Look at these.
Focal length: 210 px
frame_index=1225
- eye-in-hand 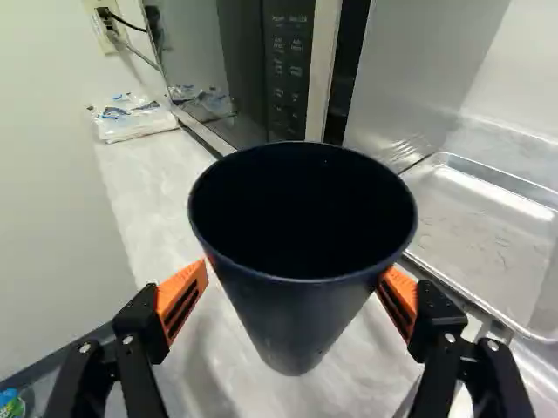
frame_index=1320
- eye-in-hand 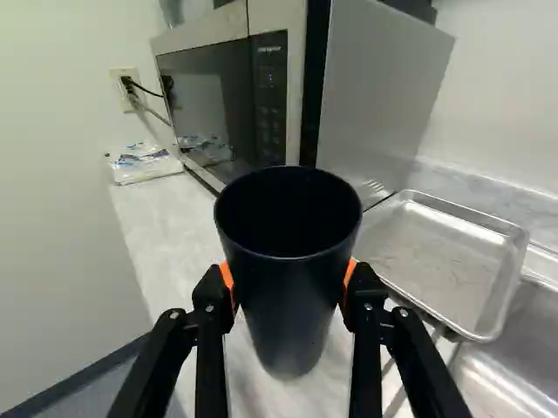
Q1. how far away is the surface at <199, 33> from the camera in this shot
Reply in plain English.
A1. Approximately 11.4 in.

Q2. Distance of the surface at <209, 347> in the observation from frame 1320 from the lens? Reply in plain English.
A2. Somewhere near 4.0 in.

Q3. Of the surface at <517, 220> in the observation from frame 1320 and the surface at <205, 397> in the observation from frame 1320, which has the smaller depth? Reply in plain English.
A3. It's the surface at <205, 397> in the observation from frame 1320.

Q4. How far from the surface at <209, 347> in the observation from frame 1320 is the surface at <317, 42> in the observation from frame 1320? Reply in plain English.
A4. The distance is about 9.5 in.

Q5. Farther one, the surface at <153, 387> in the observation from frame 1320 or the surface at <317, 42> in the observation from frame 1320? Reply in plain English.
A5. The more distant is the surface at <317, 42> in the observation from frame 1320.

